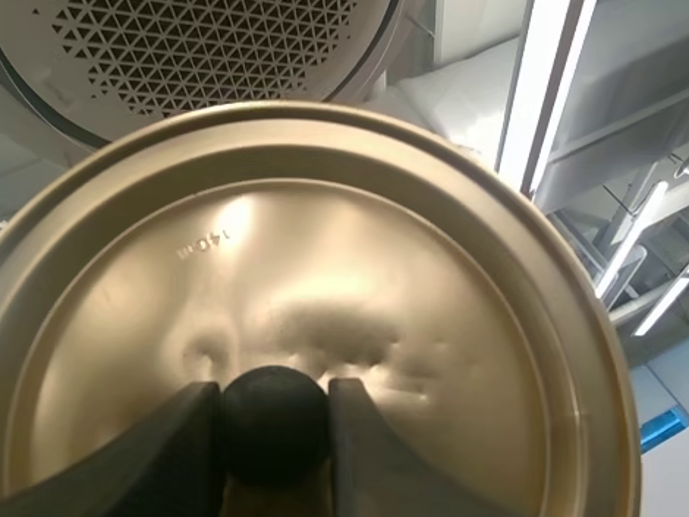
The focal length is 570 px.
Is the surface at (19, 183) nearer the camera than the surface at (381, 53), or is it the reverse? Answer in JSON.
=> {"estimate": "surface at (381, 53)"}
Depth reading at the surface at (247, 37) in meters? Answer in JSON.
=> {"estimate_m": 1.18}
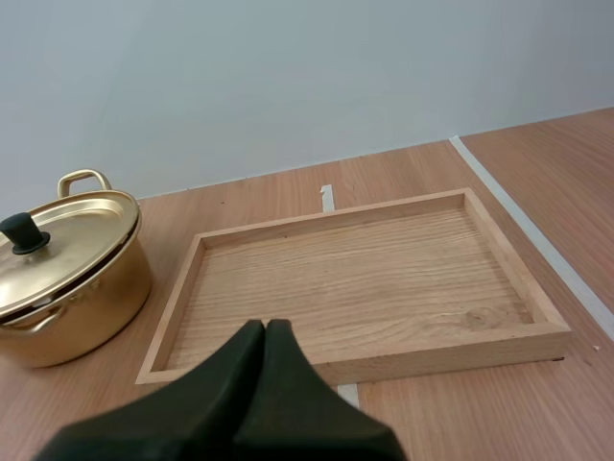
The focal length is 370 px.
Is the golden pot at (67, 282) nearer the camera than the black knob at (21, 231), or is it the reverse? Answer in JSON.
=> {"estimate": "golden pot"}
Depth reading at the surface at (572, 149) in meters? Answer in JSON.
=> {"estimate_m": 0.39}
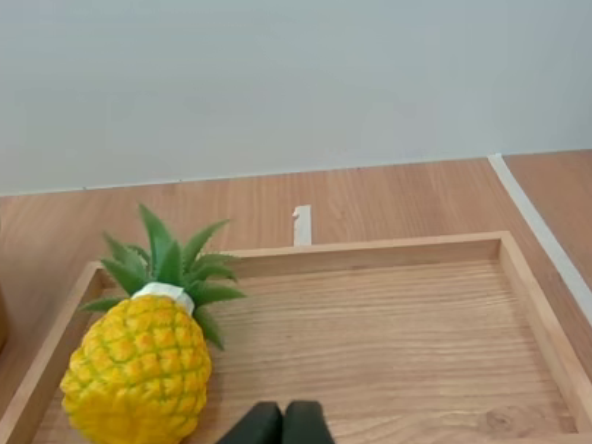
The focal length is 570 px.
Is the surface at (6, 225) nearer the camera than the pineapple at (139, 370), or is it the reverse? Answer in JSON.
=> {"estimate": "pineapple at (139, 370)"}
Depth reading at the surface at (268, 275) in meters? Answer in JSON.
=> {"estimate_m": 0.35}
